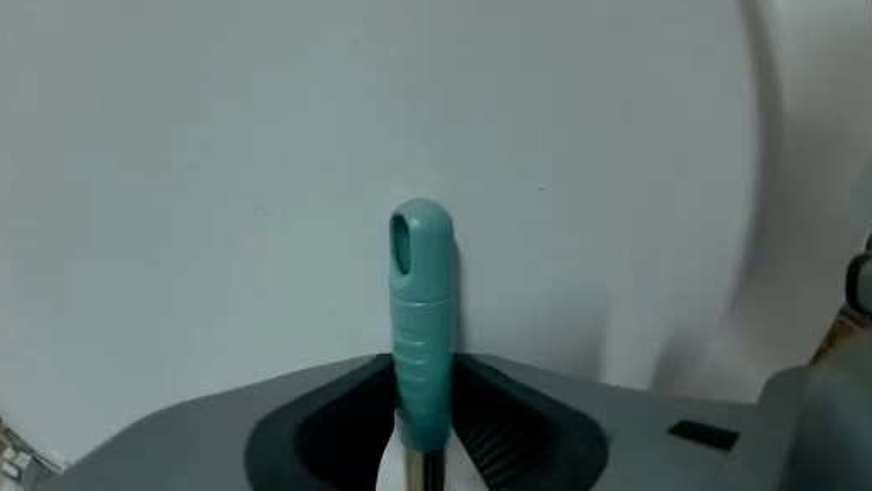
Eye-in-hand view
[request] Judging by the image, how wide do you think the teal grip at (422, 229) is, in mm?
[reply] 22 mm
